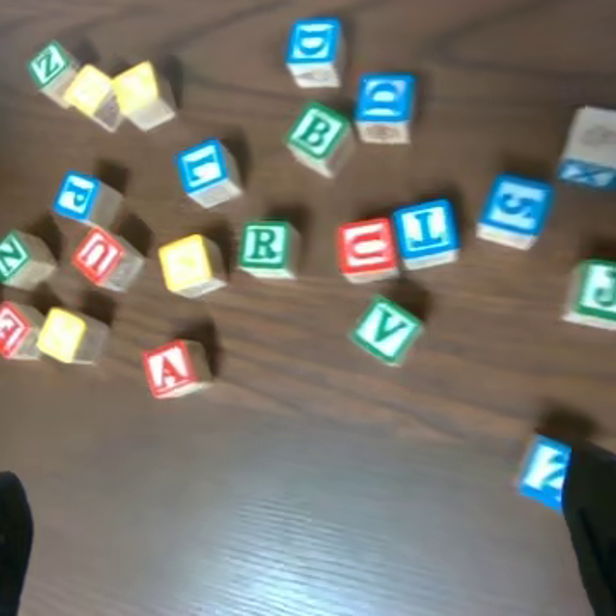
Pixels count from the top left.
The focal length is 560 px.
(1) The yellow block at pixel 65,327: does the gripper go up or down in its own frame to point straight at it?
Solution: down
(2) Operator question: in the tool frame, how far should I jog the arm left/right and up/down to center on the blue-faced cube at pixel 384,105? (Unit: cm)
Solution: right: 6.1 centimetres and up: 4.3 centimetres
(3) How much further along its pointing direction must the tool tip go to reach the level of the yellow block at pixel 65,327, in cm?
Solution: 25.9 centimetres
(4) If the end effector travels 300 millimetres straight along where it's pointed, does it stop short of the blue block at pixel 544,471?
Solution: no
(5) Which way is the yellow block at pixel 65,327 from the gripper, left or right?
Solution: left
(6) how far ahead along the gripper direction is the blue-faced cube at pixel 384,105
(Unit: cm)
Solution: 27.7 centimetres
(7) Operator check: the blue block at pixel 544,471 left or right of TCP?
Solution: right
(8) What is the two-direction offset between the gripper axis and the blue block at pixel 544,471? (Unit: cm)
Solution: right: 13.3 centimetres and down: 12.0 centimetres
